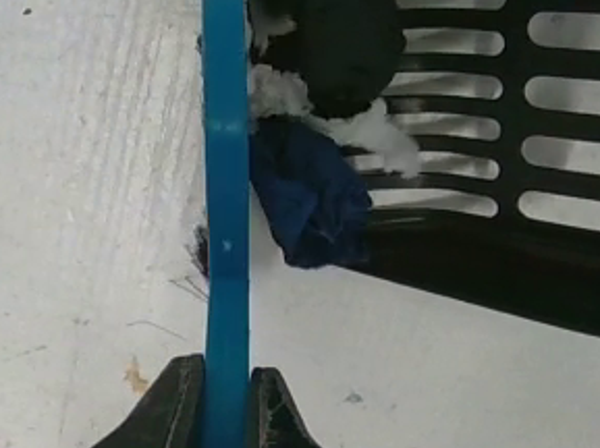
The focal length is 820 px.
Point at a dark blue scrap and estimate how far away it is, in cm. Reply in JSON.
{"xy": [306, 189], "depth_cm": 20.9}
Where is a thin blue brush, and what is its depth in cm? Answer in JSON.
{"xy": [223, 179], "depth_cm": 13.4}
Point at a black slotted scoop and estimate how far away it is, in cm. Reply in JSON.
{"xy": [571, 54], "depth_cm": 19.3}
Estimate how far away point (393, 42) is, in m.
0.20
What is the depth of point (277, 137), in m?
0.21
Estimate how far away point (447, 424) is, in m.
0.28
